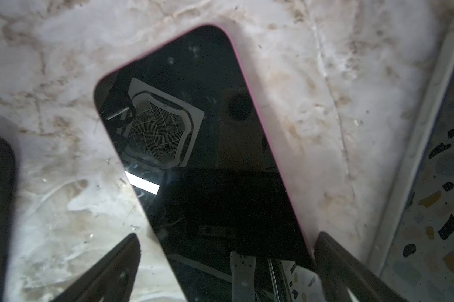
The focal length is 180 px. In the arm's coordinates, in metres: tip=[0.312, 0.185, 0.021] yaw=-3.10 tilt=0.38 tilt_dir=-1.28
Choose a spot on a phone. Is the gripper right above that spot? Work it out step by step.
Phone: at (175, 104)
Going straight down, the gripper lands at: (226, 242)
Error right in the image ~ -0.023 m
Error up in the image ~ 0.067 m
Image right, in the arm's axes = (cos(yaw), sin(yaw)) = (cos(-3.10), sin(-3.10)) = (-0.999, -0.042)
Image up, in the arm's axes = (-sin(yaw), cos(yaw)) = (0.042, -0.999)
Move = error right * image right + error up * image up = -0.023 * (-0.999, -0.042) + 0.067 * (0.042, -0.999) = (0.026, -0.066) m
New position = tip + move = (0.312, 0.185) + (0.026, -0.066) = (0.338, 0.119) m
Distance to move = sqrt(0.026**2 + (-0.066)**2) = 0.071 m
Lined up (within 0.02 m)? 0.071 >= 0.02, so no
